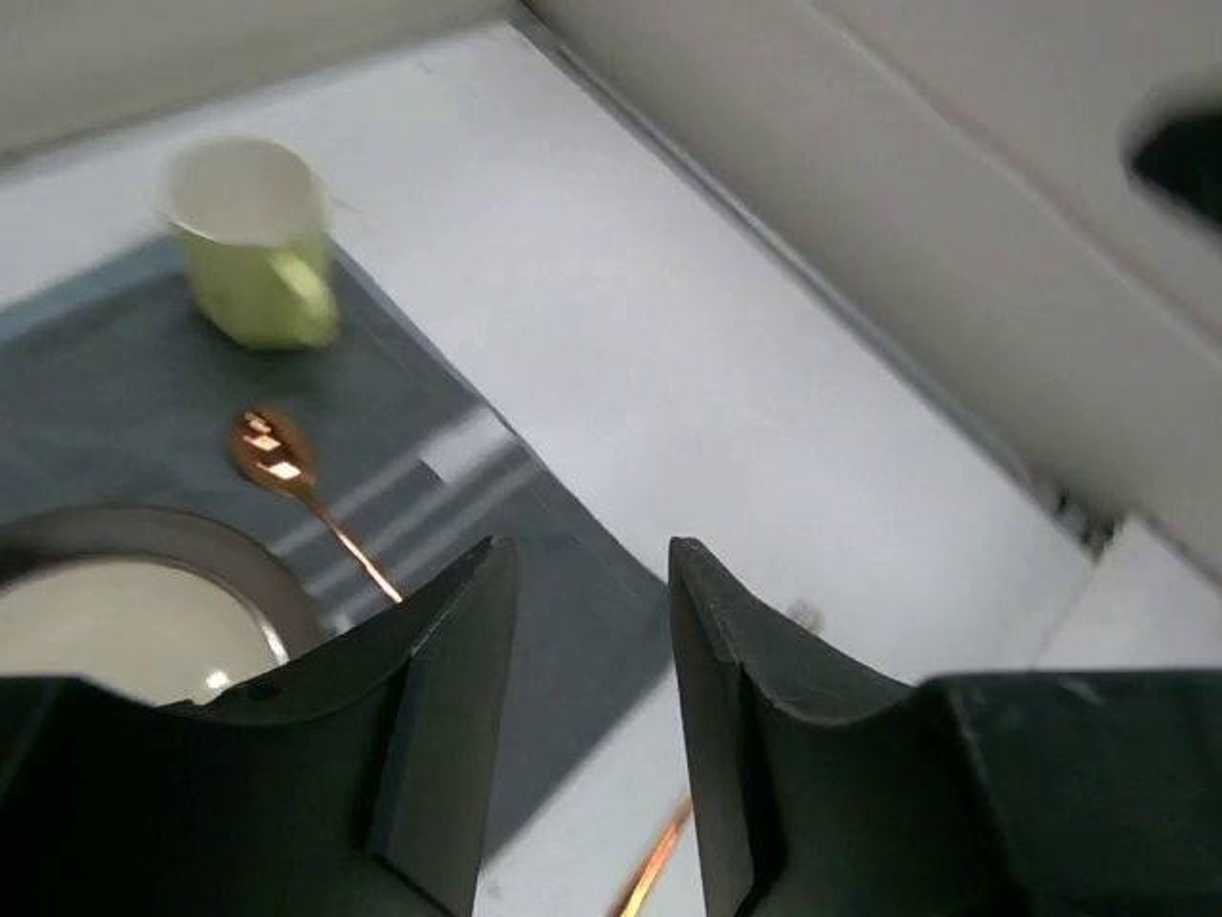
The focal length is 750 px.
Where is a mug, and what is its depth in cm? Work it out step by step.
Position in the image: (243, 199)
Endpoints: (235, 138), (260, 347)
Size in pixels = sqrt((260 - 235)^2 + (347 - 138)^2) = 210 px
Actual size: about 11.7 cm
Depth = focal length * actual size / size in pixels = 750 * 11.7 / 210 = 41.8 cm
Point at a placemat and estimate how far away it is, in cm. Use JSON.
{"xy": [121, 386], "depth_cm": 43.6}
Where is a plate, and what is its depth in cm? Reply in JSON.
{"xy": [155, 602], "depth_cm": 38.4}
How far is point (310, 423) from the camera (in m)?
0.46
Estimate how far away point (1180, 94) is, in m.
0.43
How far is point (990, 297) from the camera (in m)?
0.57
